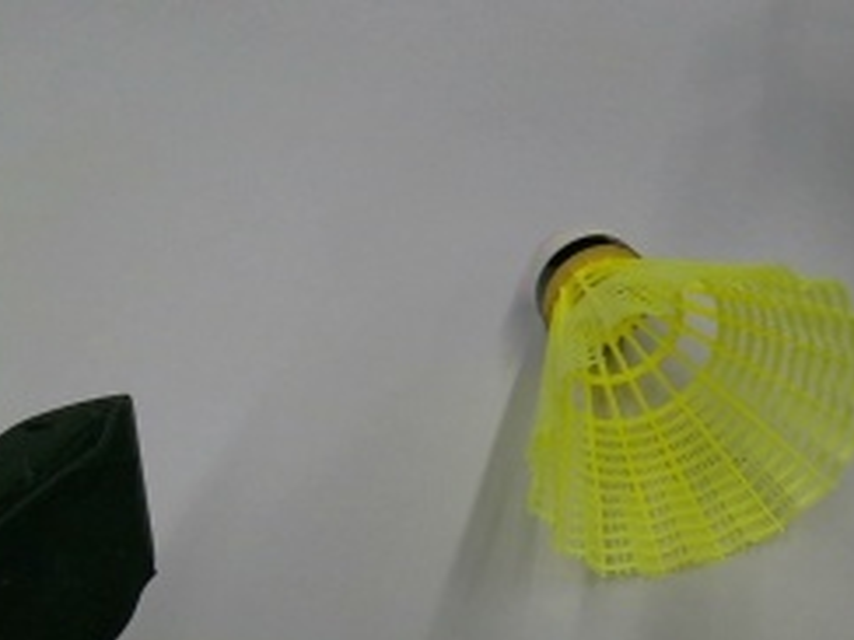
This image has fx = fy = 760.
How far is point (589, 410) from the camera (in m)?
0.165
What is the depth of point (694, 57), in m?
0.272
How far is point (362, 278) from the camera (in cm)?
21.1
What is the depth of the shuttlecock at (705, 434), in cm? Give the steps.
True span ≈ 6.0 cm
Opposite edges: (697, 563), (716, 263)
Apparent span = √((716 - 697)² + (563 - 263)²) = 301 px
Distance = focal length × true span / apparent span = 760 × 6.0 / 301 = 15.1 cm
